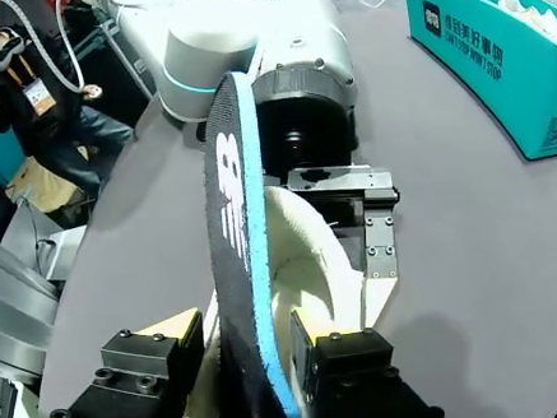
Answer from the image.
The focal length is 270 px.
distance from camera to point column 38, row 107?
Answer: The depth is 76.5 centimeters.
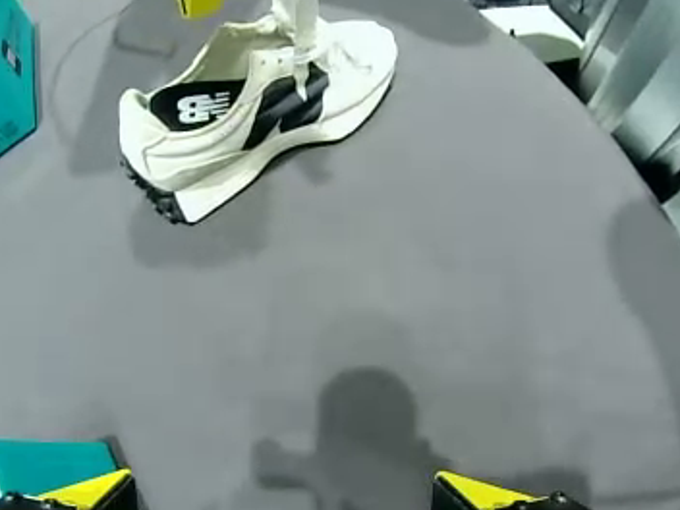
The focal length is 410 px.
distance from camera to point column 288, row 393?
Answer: The depth is 28.4 centimeters.
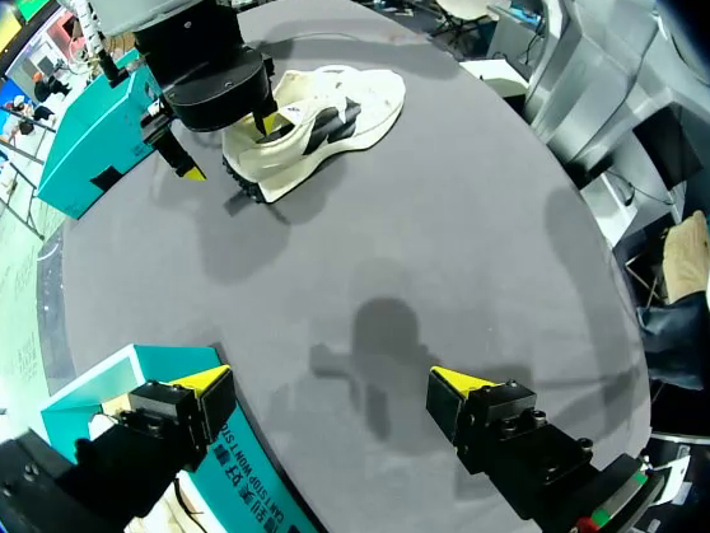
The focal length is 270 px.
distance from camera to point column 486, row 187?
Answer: The depth is 34.0 centimeters.
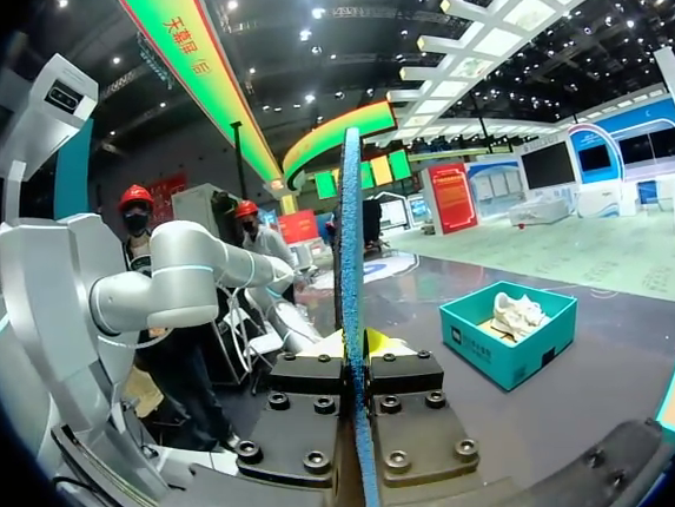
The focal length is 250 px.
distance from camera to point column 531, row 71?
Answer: The depth is 479.7 centimeters.
